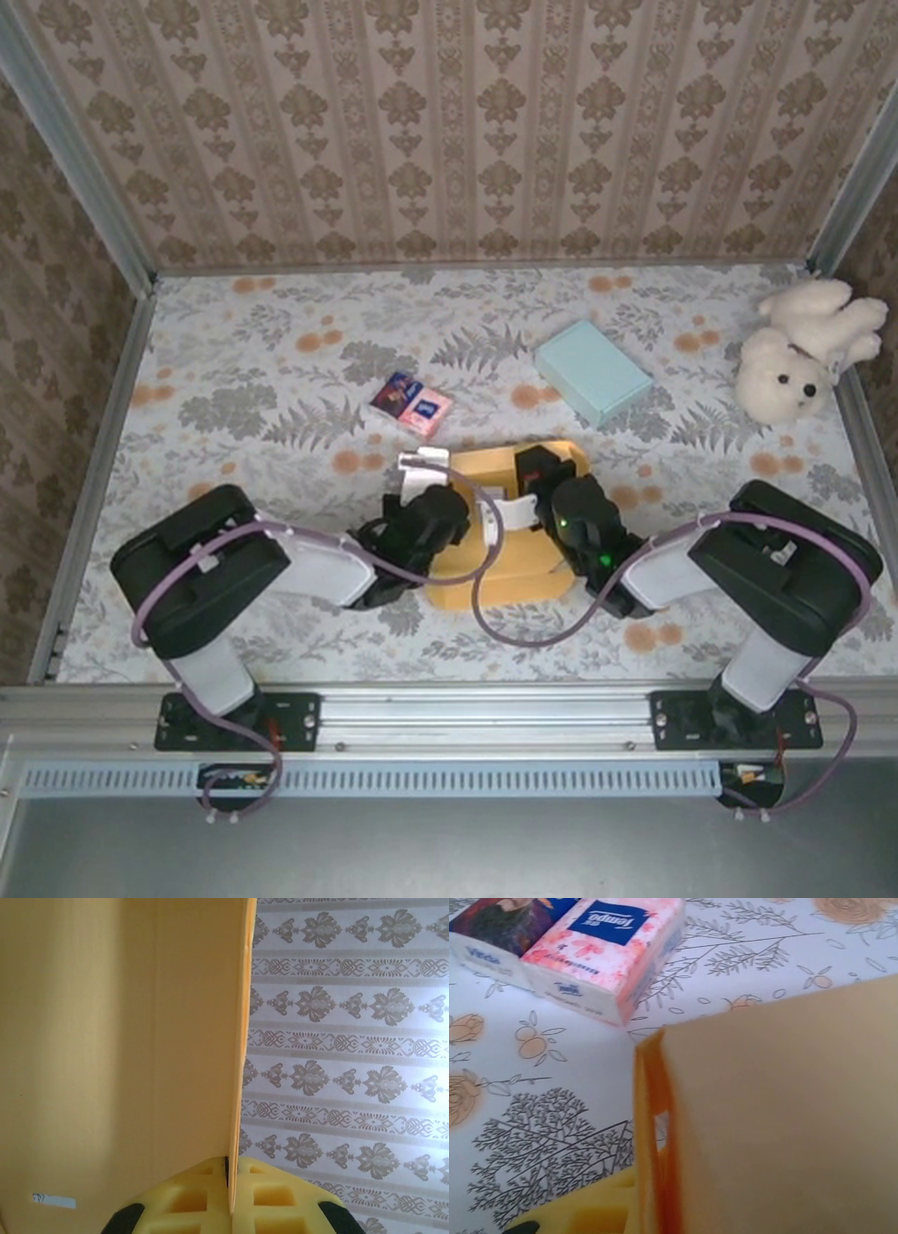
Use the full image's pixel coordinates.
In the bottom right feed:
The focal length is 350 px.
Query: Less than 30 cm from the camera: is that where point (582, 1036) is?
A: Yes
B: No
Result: A: Yes
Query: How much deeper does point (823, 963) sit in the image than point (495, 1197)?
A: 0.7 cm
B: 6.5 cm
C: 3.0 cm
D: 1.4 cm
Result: B: 6.5 cm
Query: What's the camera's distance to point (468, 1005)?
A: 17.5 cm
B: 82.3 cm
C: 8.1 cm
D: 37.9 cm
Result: A: 17.5 cm
